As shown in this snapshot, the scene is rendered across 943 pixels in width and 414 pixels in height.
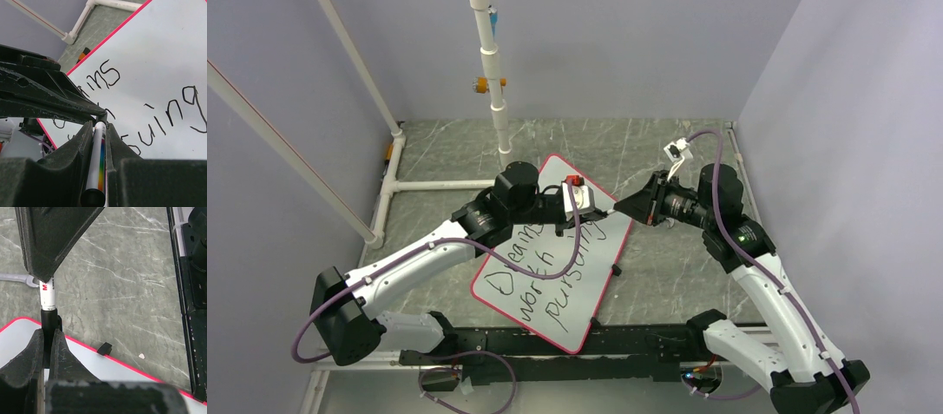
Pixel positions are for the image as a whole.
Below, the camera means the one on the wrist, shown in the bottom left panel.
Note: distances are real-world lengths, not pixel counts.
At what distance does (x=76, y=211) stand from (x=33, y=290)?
386mm

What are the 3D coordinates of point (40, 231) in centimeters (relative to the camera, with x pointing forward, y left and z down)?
(11.5, 3.3, -4.2)

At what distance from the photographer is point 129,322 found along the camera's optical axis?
0.437 metres

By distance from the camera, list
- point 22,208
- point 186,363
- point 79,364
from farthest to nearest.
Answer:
point 186,363, point 22,208, point 79,364

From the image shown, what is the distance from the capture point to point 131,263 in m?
0.493

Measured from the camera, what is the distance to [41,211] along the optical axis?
11.2 centimetres

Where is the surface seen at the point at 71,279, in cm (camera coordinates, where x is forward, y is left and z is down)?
(48.5, 7.0, -6.6)

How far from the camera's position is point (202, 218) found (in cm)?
36.7

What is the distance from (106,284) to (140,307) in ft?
0.277

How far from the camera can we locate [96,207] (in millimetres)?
122

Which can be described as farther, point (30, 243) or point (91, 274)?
point (91, 274)

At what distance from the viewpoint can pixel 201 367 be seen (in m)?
0.398

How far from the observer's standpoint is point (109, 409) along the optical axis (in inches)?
1.29

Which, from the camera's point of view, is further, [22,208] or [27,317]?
[27,317]

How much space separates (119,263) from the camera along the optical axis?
19.48 inches

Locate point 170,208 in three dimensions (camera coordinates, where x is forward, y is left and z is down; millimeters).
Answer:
(552, -152, -236)

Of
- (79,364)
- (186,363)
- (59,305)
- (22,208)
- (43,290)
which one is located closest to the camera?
(79,364)

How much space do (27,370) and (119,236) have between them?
492 millimetres

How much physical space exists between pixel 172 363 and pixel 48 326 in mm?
314

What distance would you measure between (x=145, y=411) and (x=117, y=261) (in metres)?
0.480

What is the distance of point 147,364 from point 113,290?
0.519ft

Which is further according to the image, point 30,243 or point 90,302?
point 90,302

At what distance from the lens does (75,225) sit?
12.2cm
